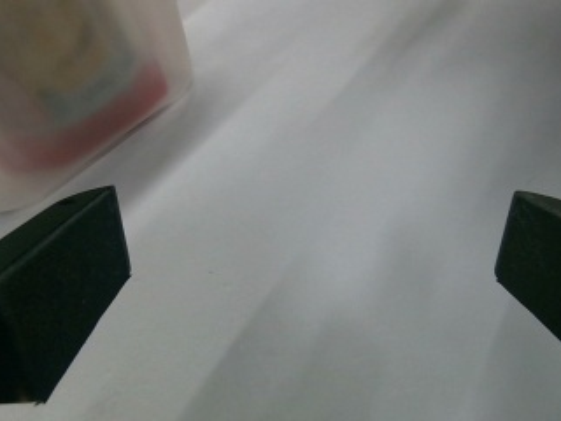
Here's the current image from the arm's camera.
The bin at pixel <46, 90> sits 0.159 m from the camera.
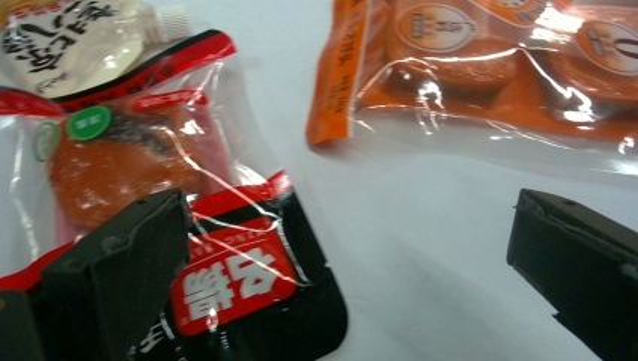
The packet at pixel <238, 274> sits 0.124 m from the camera.
